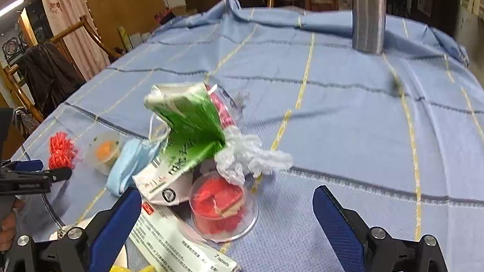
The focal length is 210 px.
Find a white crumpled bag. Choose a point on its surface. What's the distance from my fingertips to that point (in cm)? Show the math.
Where the fingertips would meet: pixel (230, 187), depth ≈ 12.9 cm
White crumpled bag: pixel (247, 159), depth ≈ 14.4 cm
Forward = object depth - fingertip depth = 14.4 - 12.9 = 1.5 cm
Right of the fingertips ≈ 1.2 cm
Down from the fingertips ≈ -1.5 cm
Total distance = √(forward² + right² + down²) = √(1.5² + 1.2² + (-1.5)²) = 2.4 cm
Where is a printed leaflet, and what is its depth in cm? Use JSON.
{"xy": [185, 256], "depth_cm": 12.4}
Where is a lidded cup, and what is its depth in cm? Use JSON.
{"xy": [105, 153], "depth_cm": 21.9}
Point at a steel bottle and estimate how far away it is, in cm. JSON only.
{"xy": [368, 3], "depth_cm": 27.7}
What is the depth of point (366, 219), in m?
0.133
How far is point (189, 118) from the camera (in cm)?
16.1
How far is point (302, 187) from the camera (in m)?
0.172
